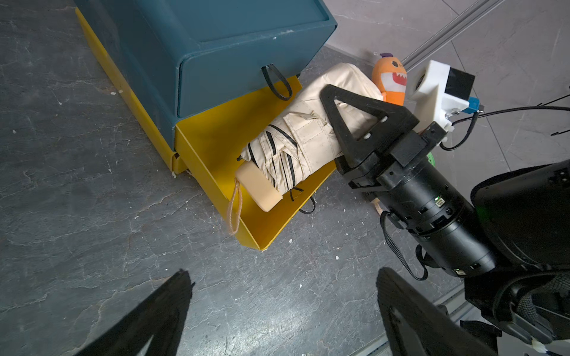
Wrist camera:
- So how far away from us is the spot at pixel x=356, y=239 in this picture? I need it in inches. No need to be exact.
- Looks like 17 in.
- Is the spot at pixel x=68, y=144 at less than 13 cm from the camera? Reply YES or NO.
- NO
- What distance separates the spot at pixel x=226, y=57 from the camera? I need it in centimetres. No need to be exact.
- The depth is 14 cm.
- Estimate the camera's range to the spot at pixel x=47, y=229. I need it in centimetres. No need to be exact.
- I'd estimate 23 cm.
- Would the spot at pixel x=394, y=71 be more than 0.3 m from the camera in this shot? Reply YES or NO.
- YES
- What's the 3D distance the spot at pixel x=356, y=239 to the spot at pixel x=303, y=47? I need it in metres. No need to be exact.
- I'd say 0.38 m.
